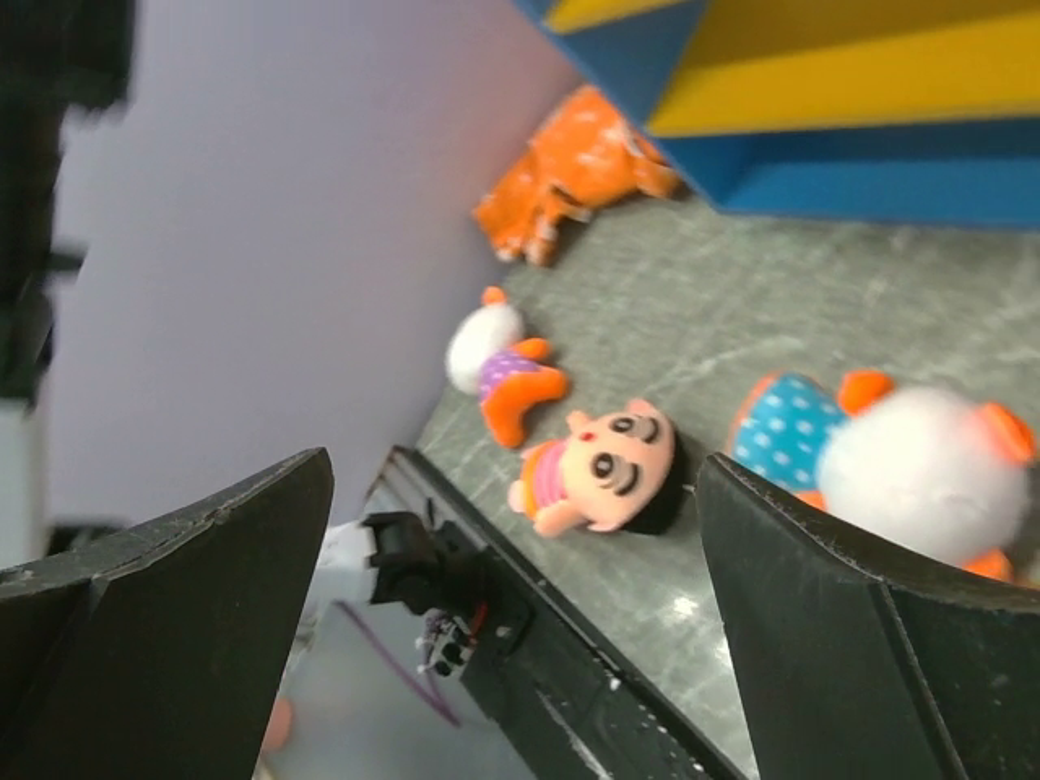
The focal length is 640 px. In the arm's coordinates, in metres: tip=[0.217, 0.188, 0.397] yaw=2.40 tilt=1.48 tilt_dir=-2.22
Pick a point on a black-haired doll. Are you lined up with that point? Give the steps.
Black-haired doll: pixel (610, 472)
Spot straight below the gripper: (978, 664)
Gap right in the image ≈ -0.194 m
Gap up in the image ≈ 0.159 m
Image right, in the arm's axes = (cos(yaw), sin(yaw)) = (cos(2.40), sin(2.40)) = (-0.737, 0.675)
Image up, in the arm's axes = (-sin(yaw), cos(yaw)) = (-0.675, -0.737)
Move = gap right · image right + gap up · image up = -0.194 · (-0.737, 0.675) + 0.159 · (-0.675, -0.737) = (0.036, -0.248) m
Goal = tip + move = (0.217, 0.188) + (0.036, -0.248) = (0.253, -0.060) m
Length of the move = √(0.036² + (-0.248)²) = 0.251 m
Lined up (within 0.02 m)? 0.251 ≥ 0.02, so no
